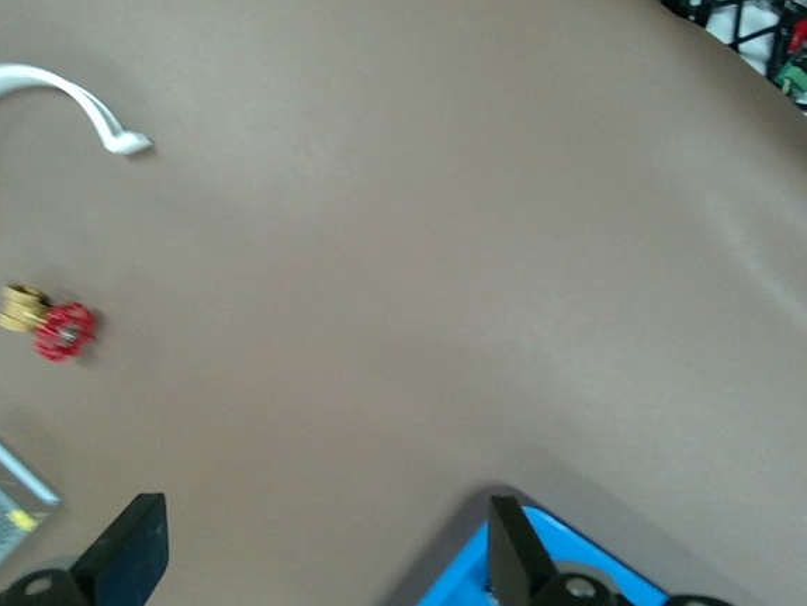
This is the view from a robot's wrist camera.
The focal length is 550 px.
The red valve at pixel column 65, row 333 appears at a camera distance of 44 centimeters.
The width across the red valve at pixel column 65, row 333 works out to 4 centimeters.
